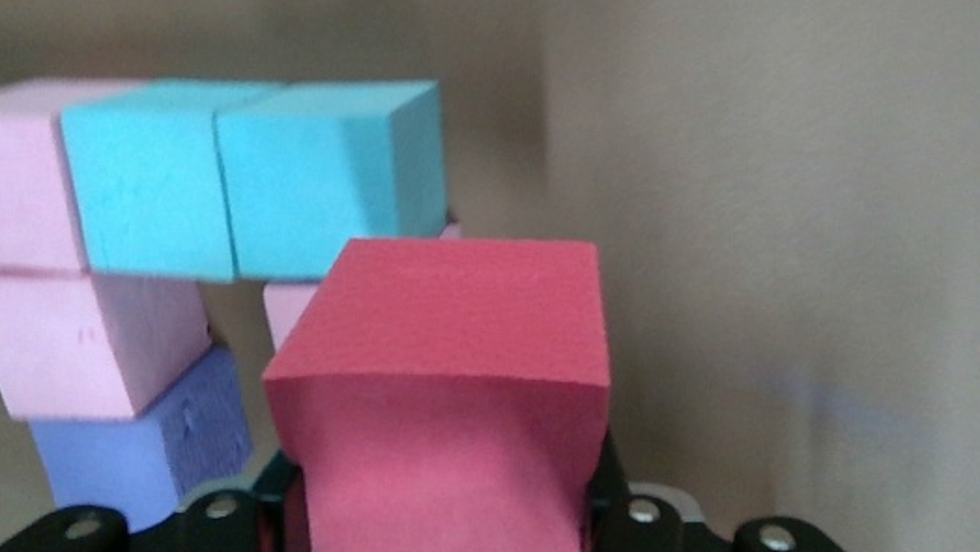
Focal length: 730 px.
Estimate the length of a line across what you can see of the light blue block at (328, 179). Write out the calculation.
Real size ≈ 8.1 cm
Edges: (226, 188), (444, 170)
Apparent size = √((444 - 226)² + (188 - 170)²) = 219 px
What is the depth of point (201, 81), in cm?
30.0
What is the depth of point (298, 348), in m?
0.126
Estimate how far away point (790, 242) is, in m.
0.277
